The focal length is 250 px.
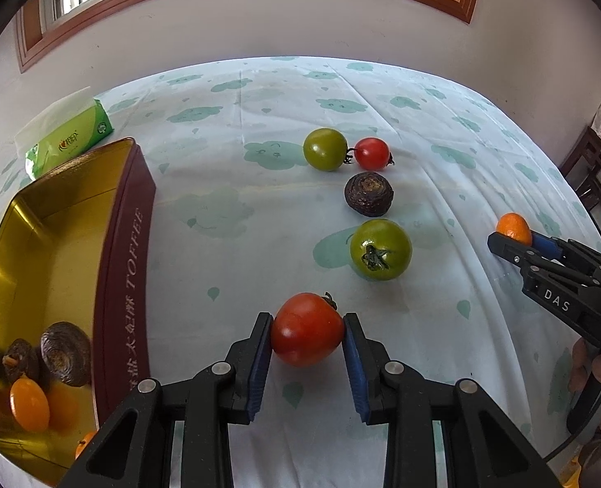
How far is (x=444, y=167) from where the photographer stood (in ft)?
0.767

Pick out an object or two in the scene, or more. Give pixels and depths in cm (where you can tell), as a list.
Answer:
- green tomato [381, 249]: 13.3 cm
- dark wrinkled fruit [368, 193]: 17.2 cm
- green tissue pack [69, 134]
- dark wooden chair [592, 169]
- small red tomato [372, 153]: 20.0 cm
- open gold-lined toffee tin [122, 239]: 11.8 cm

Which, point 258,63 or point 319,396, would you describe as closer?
point 319,396

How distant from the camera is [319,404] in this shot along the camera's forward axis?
11.1 centimetres

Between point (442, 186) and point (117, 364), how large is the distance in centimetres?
28.0

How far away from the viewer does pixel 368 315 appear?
0.141m

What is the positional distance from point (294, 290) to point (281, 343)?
5.0 centimetres

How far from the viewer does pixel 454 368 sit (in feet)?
0.398

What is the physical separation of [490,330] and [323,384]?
0.410 ft

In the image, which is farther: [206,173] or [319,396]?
[206,173]

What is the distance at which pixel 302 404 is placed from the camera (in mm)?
111

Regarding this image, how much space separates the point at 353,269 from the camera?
6.23 inches

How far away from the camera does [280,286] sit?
14.9 centimetres

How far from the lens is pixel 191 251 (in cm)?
15.8

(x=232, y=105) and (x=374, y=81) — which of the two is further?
(x=374, y=81)

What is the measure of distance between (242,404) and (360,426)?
8.0 centimetres

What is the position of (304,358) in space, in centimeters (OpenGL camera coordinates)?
(0.1, -4.9, -10.0)

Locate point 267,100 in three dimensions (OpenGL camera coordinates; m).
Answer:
(-0.044, 0.187, -0.289)
